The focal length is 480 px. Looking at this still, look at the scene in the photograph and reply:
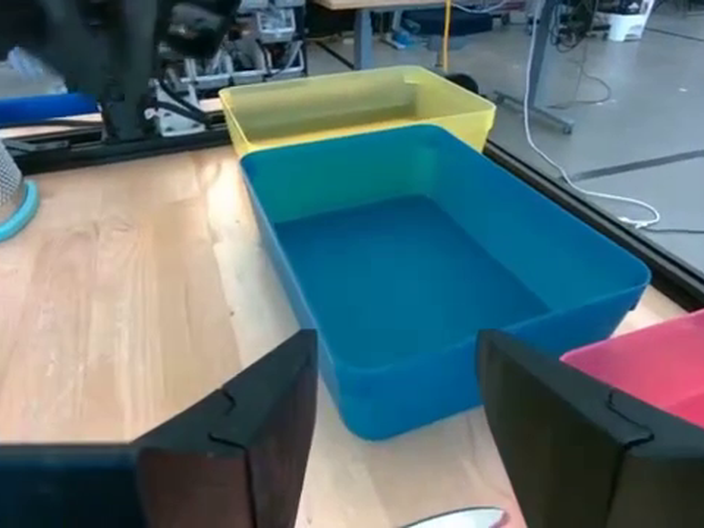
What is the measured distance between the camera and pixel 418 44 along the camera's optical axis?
11.141 ft

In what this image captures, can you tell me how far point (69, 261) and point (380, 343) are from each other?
0.264 metres

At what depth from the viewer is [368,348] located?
30.8 centimetres

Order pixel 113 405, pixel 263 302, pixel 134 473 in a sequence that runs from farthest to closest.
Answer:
pixel 263 302, pixel 113 405, pixel 134 473

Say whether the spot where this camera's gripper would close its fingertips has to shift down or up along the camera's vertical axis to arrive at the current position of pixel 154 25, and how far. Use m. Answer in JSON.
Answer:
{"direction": "up", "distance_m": 0.144}

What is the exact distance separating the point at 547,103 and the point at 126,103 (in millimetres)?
3212

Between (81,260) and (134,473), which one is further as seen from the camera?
(81,260)

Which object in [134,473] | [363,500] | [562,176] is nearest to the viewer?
[134,473]

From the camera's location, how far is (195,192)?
1.566ft

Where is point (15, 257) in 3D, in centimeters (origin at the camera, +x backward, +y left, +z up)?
(-39.1, 27.8, 0.6)

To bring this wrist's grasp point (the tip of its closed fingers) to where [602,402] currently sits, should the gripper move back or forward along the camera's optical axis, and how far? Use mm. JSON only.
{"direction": "back", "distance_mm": 39}

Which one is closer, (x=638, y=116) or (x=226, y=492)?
(x=226, y=492)

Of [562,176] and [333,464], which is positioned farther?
[562,176]

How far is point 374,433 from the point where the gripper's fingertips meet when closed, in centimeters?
15.7

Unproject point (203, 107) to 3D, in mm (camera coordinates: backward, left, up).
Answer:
(-619, 193, 202)

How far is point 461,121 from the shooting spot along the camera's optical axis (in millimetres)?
468

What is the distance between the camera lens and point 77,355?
304mm

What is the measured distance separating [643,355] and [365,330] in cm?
16.0

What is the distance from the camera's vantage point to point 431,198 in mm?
458

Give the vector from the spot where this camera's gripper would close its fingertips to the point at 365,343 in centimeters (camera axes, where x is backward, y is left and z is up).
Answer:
(-20.3, 0.1, -3.3)

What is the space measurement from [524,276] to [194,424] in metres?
0.328

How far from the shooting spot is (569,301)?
1.038 ft

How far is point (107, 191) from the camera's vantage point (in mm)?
480

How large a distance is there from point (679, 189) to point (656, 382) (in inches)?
98.87

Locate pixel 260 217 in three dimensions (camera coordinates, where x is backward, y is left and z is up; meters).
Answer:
(-0.343, 0.066, 0.033)

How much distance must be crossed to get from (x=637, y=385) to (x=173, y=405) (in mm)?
251

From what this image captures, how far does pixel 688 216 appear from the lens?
208.0cm
